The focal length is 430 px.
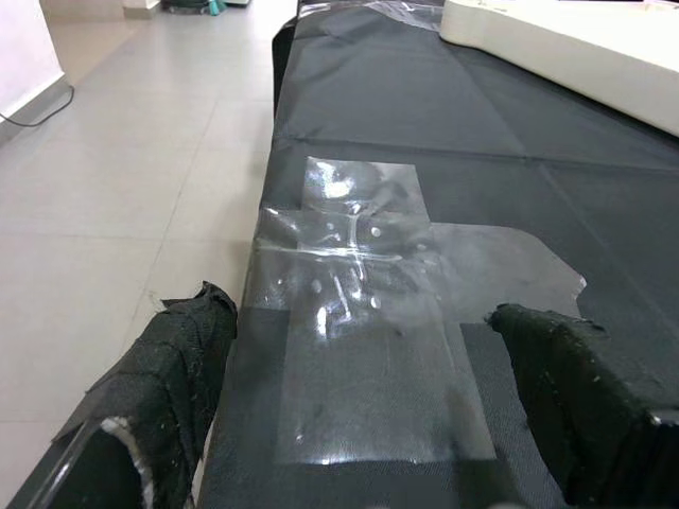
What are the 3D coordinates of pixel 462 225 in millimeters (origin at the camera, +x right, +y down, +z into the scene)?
(53, -14, 194)

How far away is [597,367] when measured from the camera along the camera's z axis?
0.224 ft

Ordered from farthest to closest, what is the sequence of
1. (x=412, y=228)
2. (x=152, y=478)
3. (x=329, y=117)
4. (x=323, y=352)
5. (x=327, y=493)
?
(x=329, y=117)
(x=412, y=228)
(x=323, y=352)
(x=327, y=493)
(x=152, y=478)

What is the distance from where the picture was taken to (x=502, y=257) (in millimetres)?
179

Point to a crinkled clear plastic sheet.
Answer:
(366, 319)

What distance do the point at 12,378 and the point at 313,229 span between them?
927mm

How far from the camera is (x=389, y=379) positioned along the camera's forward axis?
5.12 inches

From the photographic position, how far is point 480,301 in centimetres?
15.7

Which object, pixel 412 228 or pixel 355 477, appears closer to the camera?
pixel 355 477

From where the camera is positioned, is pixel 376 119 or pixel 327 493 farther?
pixel 376 119

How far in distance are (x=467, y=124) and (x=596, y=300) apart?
0.159 meters

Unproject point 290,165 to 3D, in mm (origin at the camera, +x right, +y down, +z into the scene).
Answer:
(-28, -47, 223)

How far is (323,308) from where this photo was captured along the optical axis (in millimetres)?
150

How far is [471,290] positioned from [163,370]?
12.1cm

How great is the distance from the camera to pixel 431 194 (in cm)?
21.2

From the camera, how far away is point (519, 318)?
0.094 meters

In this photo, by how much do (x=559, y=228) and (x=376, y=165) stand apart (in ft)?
0.314

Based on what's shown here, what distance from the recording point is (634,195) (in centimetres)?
23.3
